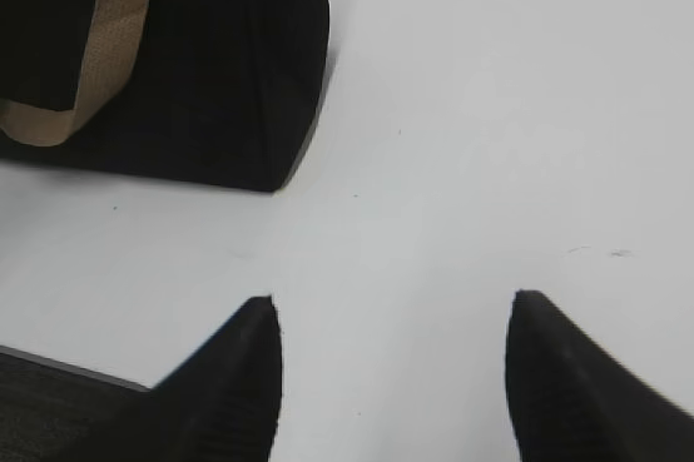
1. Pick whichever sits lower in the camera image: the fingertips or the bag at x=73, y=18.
The fingertips are lower in the camera image.
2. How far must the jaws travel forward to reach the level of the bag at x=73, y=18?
About 25.3 cm, forward only.
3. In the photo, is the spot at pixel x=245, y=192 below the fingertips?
No.
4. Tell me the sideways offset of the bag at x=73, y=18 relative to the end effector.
Close to 17.0 cm to the left.
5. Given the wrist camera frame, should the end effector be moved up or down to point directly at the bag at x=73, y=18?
Direction: up.
